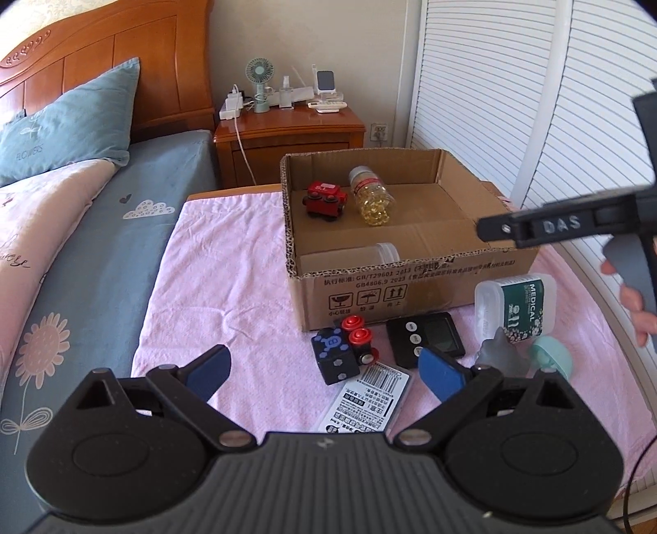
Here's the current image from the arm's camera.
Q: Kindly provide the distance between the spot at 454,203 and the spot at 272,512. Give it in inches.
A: 18
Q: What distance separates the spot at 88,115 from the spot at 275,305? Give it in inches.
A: 36
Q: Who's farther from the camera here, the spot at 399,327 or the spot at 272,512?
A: spot at 399,327
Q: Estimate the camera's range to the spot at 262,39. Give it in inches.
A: 36
